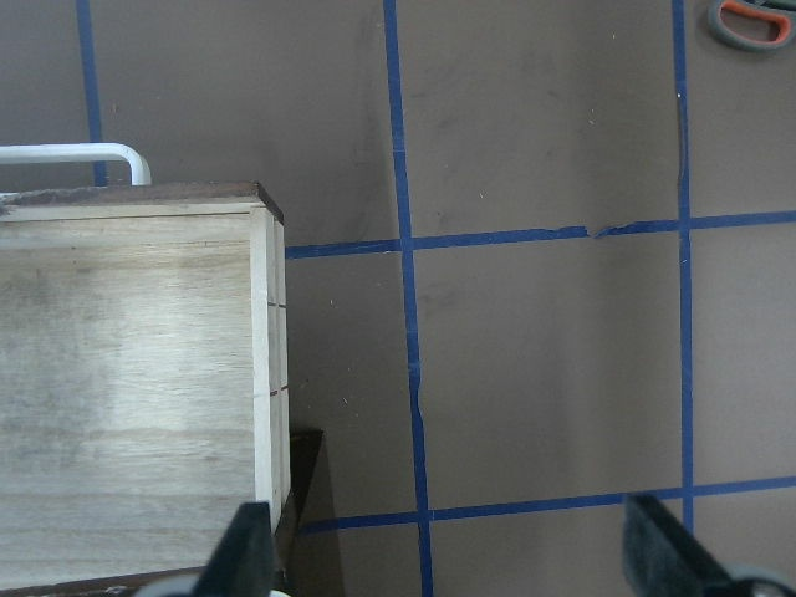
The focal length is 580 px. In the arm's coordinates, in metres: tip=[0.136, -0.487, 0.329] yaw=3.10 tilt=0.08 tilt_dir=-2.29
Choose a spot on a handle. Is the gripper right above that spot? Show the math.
Handle: at (78, 152)
Going straight down, the gripper lands at: (398, 353)
Offset right in the picture ≈ -0.192 m
Offset up in the picture ≈ 0.144 m
Picture right, in the arm's axes = (cos(yaw), sin(yaw)) = (cos(3.10), sin(3.10)) = (-0.999, 0.042)
Picture up, in the arm's axes = (-sin(yaw), cos(yaw)) = (-0.042, -0.999)
Move = offset right * picture right + offset up * picture up = -0.192 * (-0.999, 0.042) + 0.144 * (-0.042, -0.999) = (0.186, -0.152) m
Goal = tip + move = (0.136, -0.487) + (0.186, -0.152) = (0.322, -0.639) m
Length of the move = sqrt(0.186^2 + (-0.152)^2) = 0.240 m
Lined up (within 0.02 m)? 0.240 >= 0.02, so no
